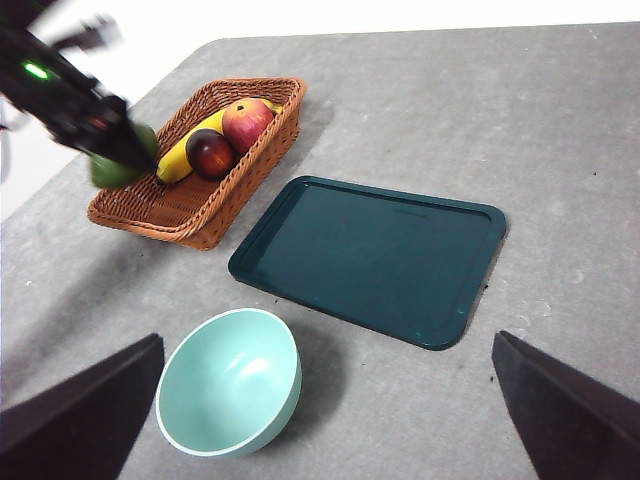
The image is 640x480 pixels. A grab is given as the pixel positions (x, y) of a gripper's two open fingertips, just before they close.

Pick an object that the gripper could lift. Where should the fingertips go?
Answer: [[162, 443], [241, 389]]

